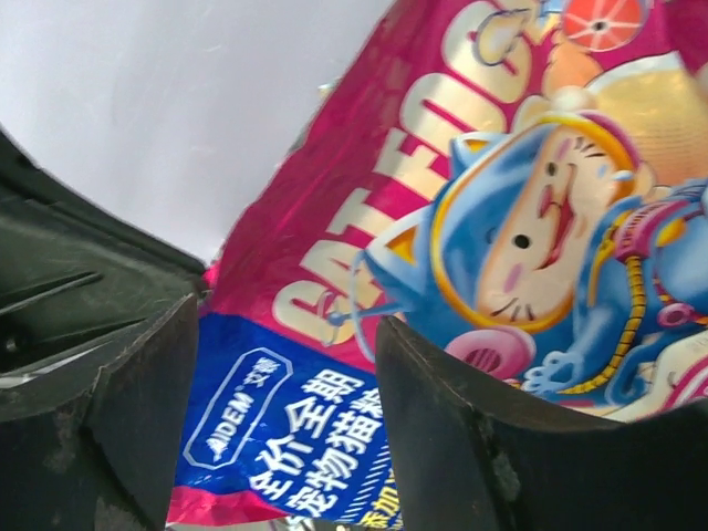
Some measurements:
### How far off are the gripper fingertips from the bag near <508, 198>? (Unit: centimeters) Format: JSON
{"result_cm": 8.8}

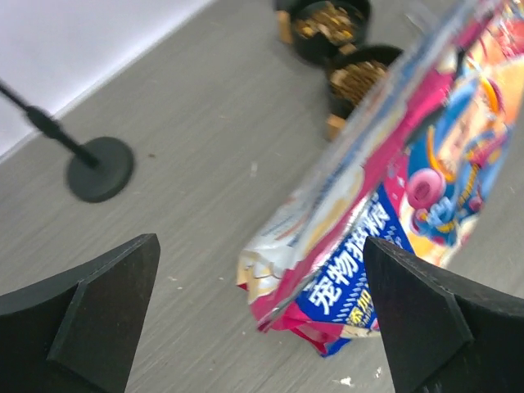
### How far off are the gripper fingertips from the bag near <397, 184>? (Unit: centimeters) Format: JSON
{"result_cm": 14.0}

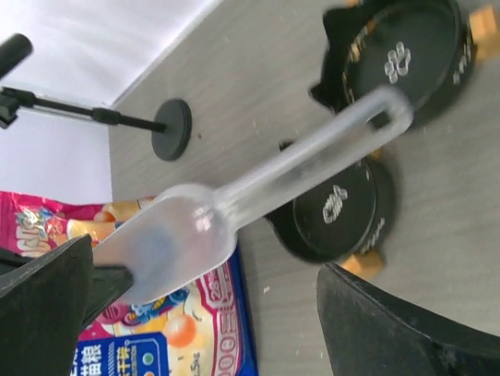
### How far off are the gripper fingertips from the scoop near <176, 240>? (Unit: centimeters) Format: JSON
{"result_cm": 10.9}

